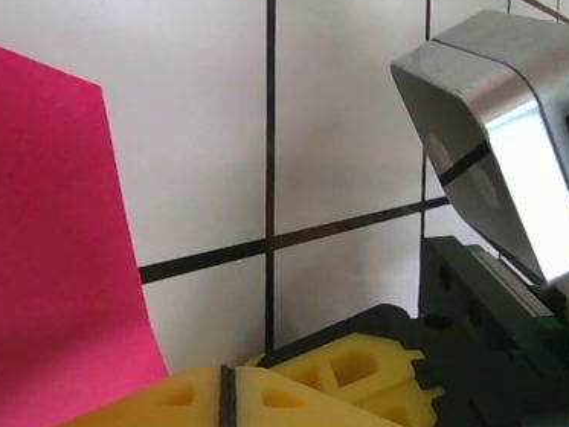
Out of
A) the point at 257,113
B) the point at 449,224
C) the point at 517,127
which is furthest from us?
the point at 449,224

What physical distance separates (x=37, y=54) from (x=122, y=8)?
2.3cm

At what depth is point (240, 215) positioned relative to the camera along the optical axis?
0.153 meters

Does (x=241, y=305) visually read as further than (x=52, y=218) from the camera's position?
Yes

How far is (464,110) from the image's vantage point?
0.104 m

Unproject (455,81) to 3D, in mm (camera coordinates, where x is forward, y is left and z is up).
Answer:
(107, -30, 23)

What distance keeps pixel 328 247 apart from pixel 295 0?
74mm

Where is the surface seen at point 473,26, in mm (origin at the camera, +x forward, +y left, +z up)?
(124, -38, 38)

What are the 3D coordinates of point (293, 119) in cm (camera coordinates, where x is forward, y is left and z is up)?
(16.8, -0.2, 2.6)

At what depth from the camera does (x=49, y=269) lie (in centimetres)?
10.3

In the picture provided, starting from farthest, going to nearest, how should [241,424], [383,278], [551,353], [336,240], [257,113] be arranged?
[383,278]
[336,240]
[257,113]
[551,353]
[241,424]

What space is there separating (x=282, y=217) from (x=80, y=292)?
0.071 m

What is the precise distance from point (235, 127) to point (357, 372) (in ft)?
0.212

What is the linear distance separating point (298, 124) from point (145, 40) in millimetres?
59

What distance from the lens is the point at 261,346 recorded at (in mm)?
166

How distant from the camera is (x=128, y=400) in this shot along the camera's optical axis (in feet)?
0.258

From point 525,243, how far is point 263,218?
0.225ft

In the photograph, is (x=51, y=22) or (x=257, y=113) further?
(x=257, y=113)

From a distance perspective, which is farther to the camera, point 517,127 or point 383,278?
point 383,278

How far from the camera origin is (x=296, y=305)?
0.178m

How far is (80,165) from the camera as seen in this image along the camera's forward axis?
0.109 m

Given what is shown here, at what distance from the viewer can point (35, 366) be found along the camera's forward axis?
0.331 ft

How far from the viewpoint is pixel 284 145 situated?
0.544 ft
